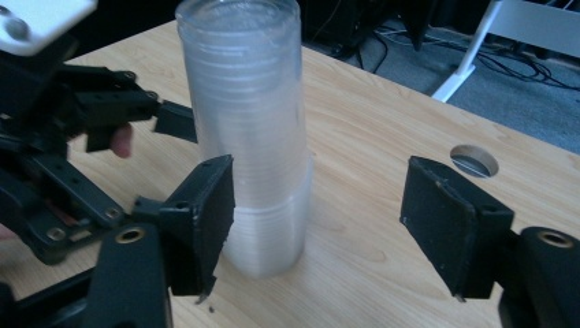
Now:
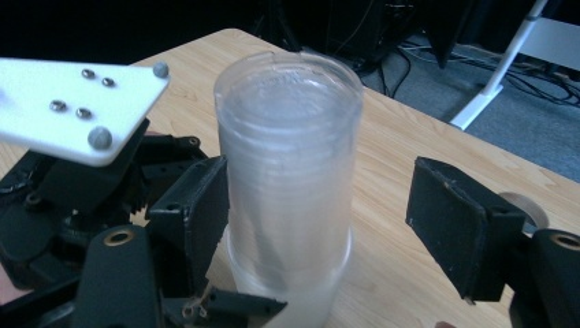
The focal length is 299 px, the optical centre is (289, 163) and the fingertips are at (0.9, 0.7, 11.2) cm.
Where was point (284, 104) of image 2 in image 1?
[235, 20]
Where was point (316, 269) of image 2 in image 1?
[278, 192]
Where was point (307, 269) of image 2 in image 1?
[269, 194]
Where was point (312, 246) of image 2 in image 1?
[273, 171]
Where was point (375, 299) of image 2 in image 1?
[344, 238]
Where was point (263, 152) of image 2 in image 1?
[219, 59]
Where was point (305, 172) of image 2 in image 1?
[256, 78]
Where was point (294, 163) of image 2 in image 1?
[246, 68]
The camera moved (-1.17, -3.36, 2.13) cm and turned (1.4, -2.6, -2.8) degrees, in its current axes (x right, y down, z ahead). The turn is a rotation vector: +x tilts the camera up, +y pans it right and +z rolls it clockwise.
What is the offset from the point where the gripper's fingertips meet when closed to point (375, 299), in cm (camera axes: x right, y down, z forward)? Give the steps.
Match in image 1: (344, 238)
Lens distortion: small
Without the rotation = (344, 238) rotated by (-1.4, 2.6, 2.8) degrees = (355, 250)
Shift in y = 250 - 299 = -49 px
Pixels from centre = 250 - 163 = 87 px
Depth = (focal length · move down - pixels from centre · move ahead) / shift = (299 · (-3.36) - 87 · 2.13) / (-49) = (-1004.64 - 185.31) / (-49) = -1189.95 / (-49) = 24.3 cm
Right of the camera ≈ 7.1 cm
Down from the camera ≈ 11.2 cm
Offset = (right, down, depth) - fingertips = (7.1, 11.2, 24.3) - (0.9, 0.7, 11.2) = (6.2, 10.5, 13.1) cm
If I closed now, would that point be between the fingertips? no
